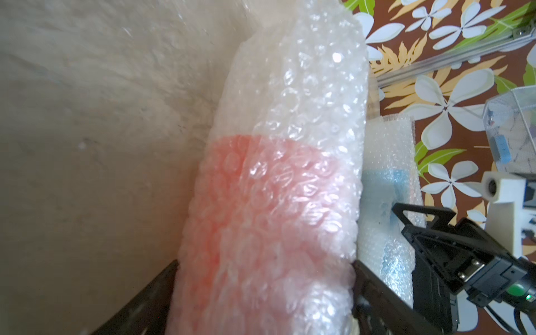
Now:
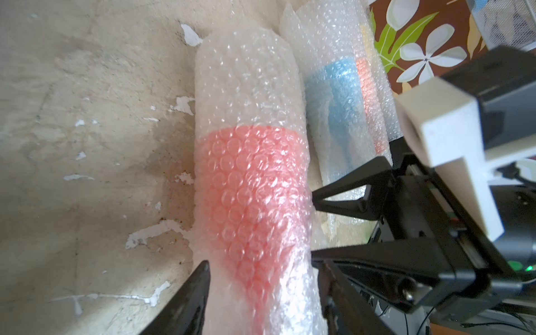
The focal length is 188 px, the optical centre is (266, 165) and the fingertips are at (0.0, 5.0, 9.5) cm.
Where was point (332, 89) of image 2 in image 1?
[395, 188]
